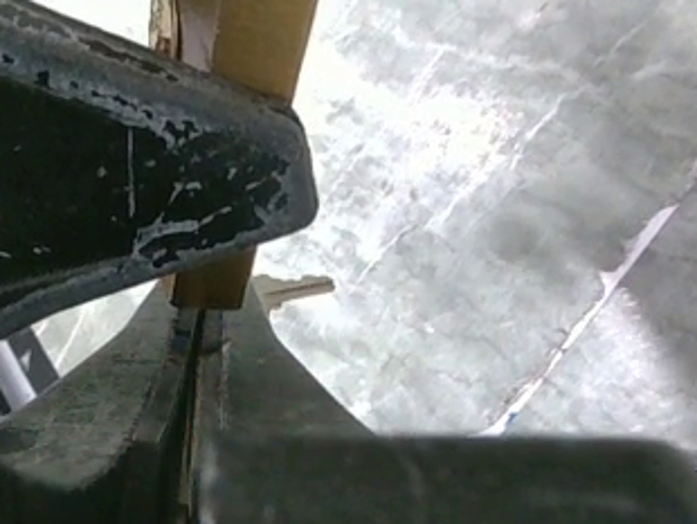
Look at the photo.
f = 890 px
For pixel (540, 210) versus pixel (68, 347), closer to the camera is pixel (540, 210).
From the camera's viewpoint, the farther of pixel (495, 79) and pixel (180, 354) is pixel (495, 79).
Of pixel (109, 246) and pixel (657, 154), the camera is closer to pixel (109, 246).
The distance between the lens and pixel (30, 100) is 7.2 centimeters.
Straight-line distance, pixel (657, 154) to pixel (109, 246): 13.4 centimeters.
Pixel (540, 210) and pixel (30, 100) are 14.8 centimeters apart.
